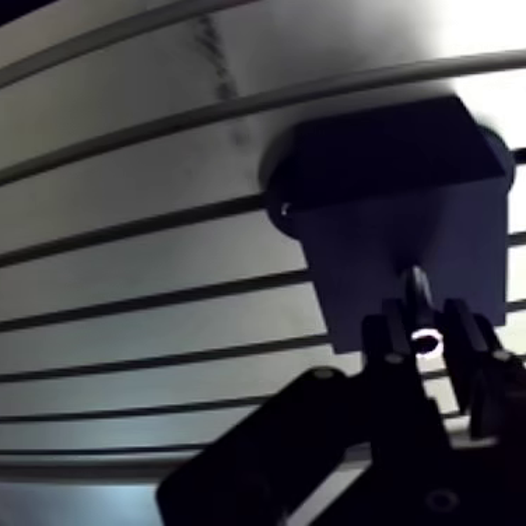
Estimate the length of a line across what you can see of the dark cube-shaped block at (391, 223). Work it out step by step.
Physical size ≈ 7.5 cm
Edges: (297, 241), (506, 203)
Size in pixels = √((506 − 297)² + (241 − 203)²) = 212 px
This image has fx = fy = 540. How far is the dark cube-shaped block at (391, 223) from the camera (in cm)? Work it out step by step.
Distance = focal length × physical size / size in pixels = 540 × 7.5 / 212 = 19.1 cm
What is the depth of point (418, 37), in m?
0.209
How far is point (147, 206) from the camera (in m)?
0.260
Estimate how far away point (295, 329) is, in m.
0.314
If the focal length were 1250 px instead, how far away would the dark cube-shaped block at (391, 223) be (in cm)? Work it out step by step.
Distance = focal length × physical size / size in pixels = 1250 × 7.5 / 212 = 44.2 cm
